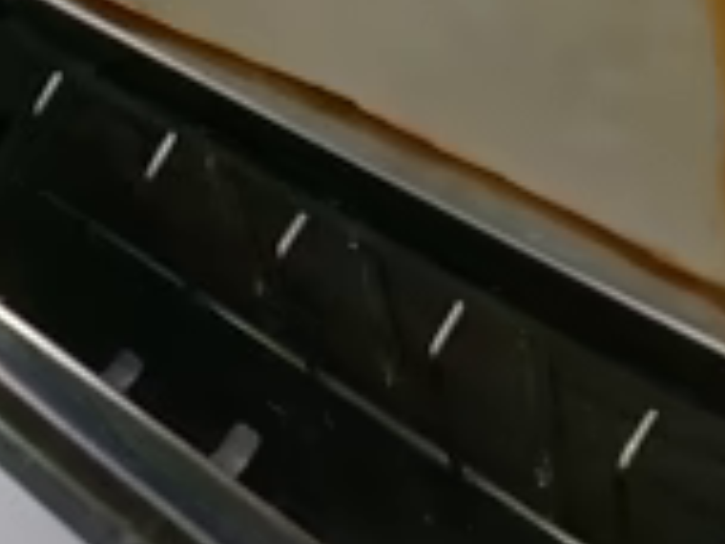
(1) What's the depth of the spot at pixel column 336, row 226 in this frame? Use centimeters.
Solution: 18.5
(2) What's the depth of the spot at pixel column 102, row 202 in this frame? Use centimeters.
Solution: 22.4
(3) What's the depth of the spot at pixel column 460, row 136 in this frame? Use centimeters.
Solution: 16.7
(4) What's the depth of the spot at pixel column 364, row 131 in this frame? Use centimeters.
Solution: 17.8
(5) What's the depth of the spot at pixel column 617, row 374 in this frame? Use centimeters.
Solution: 16.3
